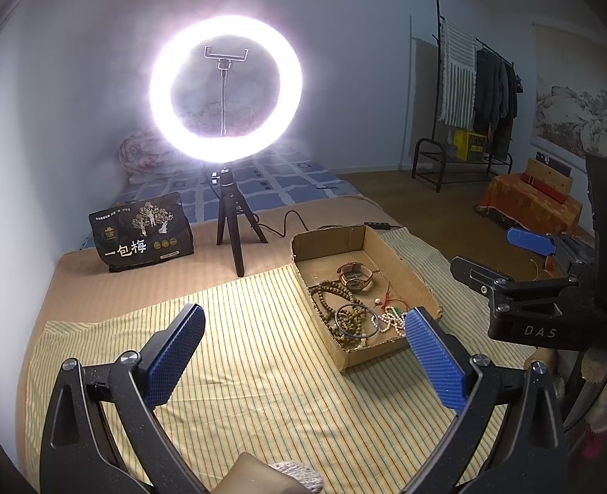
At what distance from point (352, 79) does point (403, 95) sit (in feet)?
1.758

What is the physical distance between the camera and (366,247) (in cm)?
51.0

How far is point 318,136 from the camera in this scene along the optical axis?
1.764 m

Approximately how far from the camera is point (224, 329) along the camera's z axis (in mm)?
359

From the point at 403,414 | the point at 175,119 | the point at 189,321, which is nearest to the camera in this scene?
the point at 189,321

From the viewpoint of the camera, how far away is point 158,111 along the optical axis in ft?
1.009

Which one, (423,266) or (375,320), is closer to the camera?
(375,320)

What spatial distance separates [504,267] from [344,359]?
48.19 inches

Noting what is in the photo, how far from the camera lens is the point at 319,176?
99.7 cm

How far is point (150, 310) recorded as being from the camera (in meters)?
0.372

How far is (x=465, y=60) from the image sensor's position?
1.250 metres

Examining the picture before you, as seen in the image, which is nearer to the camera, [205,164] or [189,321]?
[189,321]

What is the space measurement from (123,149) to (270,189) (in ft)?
2.519

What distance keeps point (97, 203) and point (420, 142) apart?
2.230m

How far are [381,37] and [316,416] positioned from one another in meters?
2.322

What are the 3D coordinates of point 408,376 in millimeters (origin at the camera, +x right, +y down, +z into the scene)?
(148, 184, 286)

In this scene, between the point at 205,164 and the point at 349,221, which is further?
the point at 205,164

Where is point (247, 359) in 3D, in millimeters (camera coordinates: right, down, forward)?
(-79, 161, 316)

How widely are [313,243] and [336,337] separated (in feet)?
0.680

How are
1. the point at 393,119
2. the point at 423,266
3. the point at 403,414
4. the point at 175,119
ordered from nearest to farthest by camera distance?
the point at 403,414 → the point at 175,119 → the point at 423,266 → the point at 393,119

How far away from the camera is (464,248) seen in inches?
43.73

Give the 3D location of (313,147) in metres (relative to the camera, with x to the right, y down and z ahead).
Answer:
(0.080, -0.780, 1.803)

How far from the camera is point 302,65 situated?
140.1cm
